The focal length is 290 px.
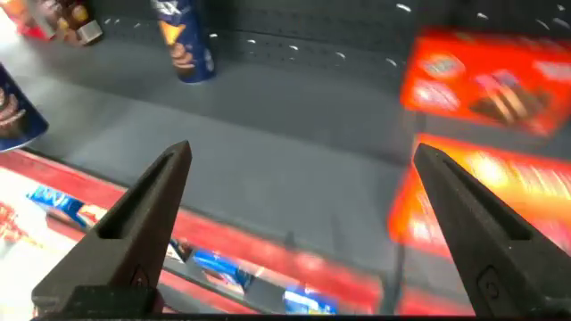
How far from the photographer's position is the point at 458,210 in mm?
93

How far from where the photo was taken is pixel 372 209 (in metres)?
0.316

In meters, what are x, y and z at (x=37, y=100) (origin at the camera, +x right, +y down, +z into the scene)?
(-0.410, -0.099, 0.479)

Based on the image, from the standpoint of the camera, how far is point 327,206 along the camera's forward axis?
12.63 inches

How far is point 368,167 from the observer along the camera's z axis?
35.1 cm

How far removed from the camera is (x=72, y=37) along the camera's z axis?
57.5 cm

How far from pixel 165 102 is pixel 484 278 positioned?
0.453m

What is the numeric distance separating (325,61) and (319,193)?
0.819ft

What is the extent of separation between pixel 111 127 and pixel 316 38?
0.342 meters

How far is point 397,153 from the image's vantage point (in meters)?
0.362

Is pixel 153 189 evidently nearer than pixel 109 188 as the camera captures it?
Yes

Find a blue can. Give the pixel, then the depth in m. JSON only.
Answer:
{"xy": [182, 40], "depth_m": 0.424}

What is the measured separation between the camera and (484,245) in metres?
0.081

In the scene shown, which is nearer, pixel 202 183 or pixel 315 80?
pixel 202 183

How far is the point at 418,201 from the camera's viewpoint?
24.5cm

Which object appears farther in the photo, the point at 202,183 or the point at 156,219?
the point at 202,183

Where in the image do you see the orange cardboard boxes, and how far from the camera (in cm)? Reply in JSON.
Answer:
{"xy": [486, 76], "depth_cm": 37.0}

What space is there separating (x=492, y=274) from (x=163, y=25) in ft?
1.513

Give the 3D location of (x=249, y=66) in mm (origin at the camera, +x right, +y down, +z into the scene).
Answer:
(-59, -158, 491)
